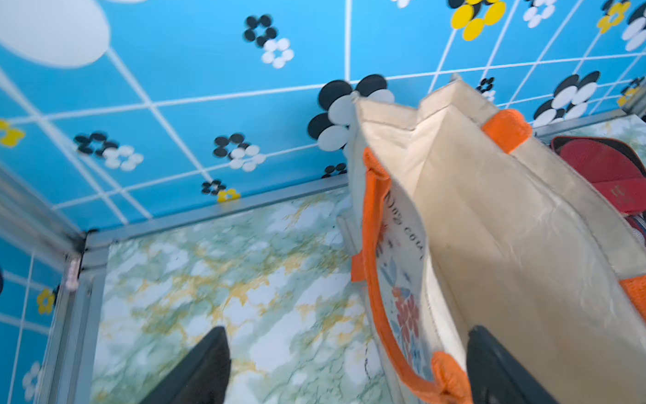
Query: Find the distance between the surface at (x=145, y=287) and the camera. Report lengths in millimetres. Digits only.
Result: 460
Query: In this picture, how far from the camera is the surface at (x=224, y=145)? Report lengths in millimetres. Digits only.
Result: 451
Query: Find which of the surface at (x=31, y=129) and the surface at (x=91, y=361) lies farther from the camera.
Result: surface at (x=91, y=361)
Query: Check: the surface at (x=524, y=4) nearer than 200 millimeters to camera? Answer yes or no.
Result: no
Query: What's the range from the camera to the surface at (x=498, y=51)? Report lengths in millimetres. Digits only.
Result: 457
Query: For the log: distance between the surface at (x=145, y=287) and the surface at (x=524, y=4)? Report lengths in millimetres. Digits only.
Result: 658
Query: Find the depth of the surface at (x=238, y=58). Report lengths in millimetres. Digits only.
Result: 353
